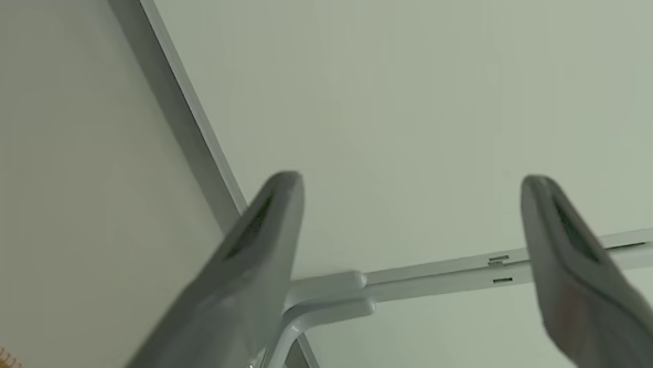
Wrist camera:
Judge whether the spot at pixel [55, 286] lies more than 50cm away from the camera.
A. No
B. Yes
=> B
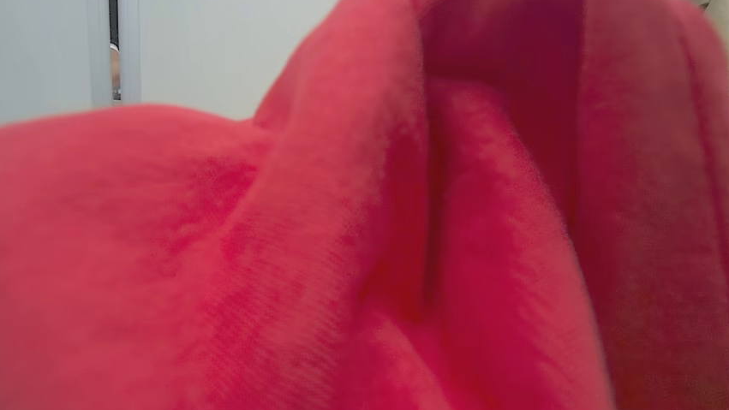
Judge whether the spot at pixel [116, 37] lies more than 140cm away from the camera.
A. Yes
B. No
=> B
